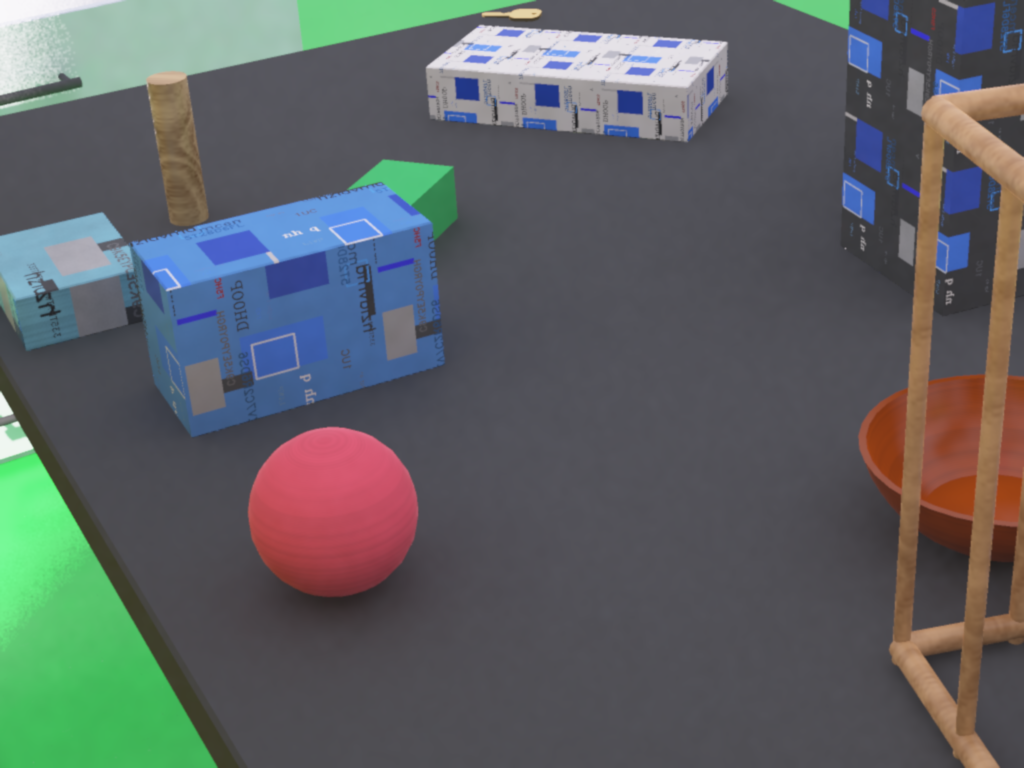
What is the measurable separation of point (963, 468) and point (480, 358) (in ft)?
0.81

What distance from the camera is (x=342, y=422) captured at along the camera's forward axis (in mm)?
807

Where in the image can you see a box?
(67, 281)

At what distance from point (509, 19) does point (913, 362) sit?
834 mm

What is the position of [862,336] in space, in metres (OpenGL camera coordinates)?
(0.174, 0.024, -0.851)

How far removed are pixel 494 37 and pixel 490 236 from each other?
253 mm

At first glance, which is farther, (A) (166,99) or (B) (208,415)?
(A) (166,99)

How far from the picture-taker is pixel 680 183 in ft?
3.39

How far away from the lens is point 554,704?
2.035 ft

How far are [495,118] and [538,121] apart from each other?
31mm

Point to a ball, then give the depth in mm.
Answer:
(333, 512), 646 mm

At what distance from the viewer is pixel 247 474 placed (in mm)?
772

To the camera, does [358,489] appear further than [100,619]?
No

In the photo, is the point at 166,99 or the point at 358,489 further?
the point at 166,99

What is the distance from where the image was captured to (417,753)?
60.2cm

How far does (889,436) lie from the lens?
0.72 m

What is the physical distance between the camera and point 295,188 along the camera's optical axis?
106.4 cm

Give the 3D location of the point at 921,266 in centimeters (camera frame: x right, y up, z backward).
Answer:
(13.1, 3.8, -55.0)

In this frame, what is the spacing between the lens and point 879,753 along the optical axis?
58.8 cm
